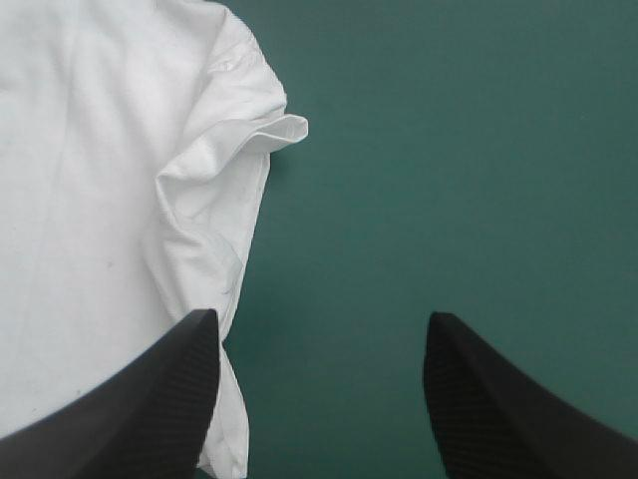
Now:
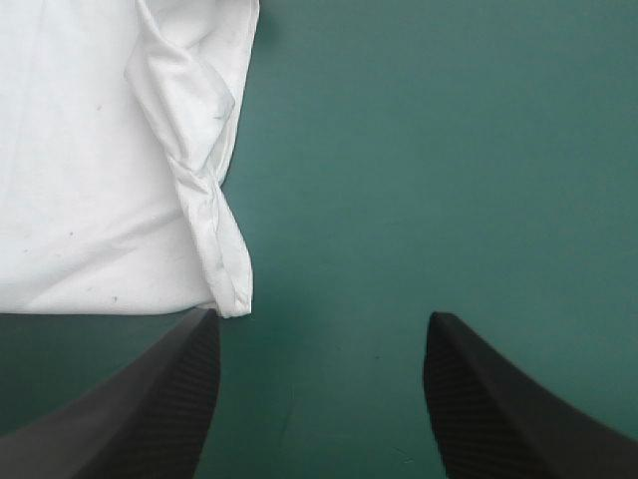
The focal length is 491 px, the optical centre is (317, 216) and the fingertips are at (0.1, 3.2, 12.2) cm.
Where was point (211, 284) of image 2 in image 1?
[212, 458]
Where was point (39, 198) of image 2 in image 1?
[49, 356]
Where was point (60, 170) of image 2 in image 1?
[70, 327]
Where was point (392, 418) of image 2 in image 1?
out of view
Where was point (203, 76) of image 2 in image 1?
[215, 256]
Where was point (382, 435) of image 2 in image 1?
out of view
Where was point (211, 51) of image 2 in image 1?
[221, 207]
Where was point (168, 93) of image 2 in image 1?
[182, 278]
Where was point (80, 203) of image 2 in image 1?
[87, 359]
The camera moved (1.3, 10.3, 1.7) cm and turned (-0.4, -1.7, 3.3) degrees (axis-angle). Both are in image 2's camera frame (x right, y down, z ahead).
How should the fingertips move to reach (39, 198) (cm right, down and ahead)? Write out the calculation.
Same point in image 1: (49, 356)
Lens distortion: small
Without the rotation = (49, 356) rotated by (0.4, 1.7, -3.3) degrees = (76, 365)
Parallax in y = 365 - 198 = 167 px
Pixels from centre = 365 - 216 = 149 px
Depth = (focal length * move down - pixels from centre * move ahead) / parallax = (491 * 10.3 - 149 * 1.7) / 167 = (5057.3 - 253.3) / 167 = 4804 / 167 = 28.8 cm
Right of the camera: about -16.1 cm
Down from the camera: about -1.1 cm
Offset = (right, down, depth) - fingertips = (-16.1, -1.1, 28.8) - (0.1, 3.2, 12.2) = (-16.2, -4.3, 16.6) cm
Between the fingers? no
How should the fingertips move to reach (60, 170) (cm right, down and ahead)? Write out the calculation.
Same point in image 1: (70, 327)
Lens distortion: small
Without the rotation = (70, 327) rotated by (0.4, 1.7, -3.3) degrees = (95, 335)
Parallax in y = 335 - 170 = 165 px
Pixels from centre = 335 - 216 = 119 px
Depth = (focal length * move down - pixels from centre * move ahead) / parallax = (491 * 10.3 - 119 * 1.7) / 165 = (5057.3 - 202.3) / 165 = 4855 / 165 = 29.4 cm
Right of the camera: about -15.2 cm
Down from the camera: about -2.7 cm
Offset = (right, down, depth) - fingertips = (-15.2, -2.7, 29.4) - (0.1, 3.2, 12.2) = (-15.3, -5.9, 17.2) cm
Between the fingers? no
